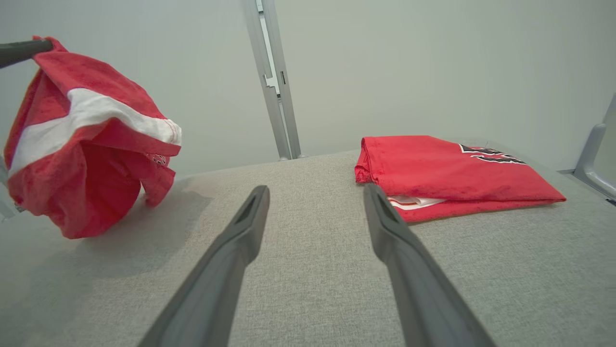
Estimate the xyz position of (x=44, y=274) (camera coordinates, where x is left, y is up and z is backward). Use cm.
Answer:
(34.1, -13.3, -28.7)

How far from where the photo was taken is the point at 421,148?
0.357 meters

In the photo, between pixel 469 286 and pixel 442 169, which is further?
pixel 442 169

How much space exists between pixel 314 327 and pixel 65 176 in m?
0.260

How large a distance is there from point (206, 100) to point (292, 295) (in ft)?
2.151

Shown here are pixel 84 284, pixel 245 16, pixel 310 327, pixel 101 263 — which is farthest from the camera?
pixel 245 16

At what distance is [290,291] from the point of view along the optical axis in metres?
0.223

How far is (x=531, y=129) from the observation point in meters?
0.765

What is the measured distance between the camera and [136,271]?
0.270 meters

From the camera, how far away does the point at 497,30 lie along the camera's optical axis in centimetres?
62.5

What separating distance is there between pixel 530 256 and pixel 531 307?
0.057m

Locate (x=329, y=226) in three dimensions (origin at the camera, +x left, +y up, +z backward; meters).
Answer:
(-0.027, -0.066, -0.287)

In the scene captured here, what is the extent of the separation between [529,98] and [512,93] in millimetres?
65

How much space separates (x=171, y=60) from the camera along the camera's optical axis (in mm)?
652

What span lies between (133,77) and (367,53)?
67.4 centimetres

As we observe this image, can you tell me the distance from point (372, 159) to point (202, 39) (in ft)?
1.905

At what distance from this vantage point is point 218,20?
60.8 centimetres

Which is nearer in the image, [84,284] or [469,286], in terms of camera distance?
[469,286]

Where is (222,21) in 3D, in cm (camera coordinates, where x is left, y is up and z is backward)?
(22.2, 39.3, -61.1)

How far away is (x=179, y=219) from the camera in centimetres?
34.5

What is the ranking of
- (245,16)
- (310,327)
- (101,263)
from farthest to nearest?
(245,16)
(101,263)
(310,327)

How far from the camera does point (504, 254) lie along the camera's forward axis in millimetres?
225
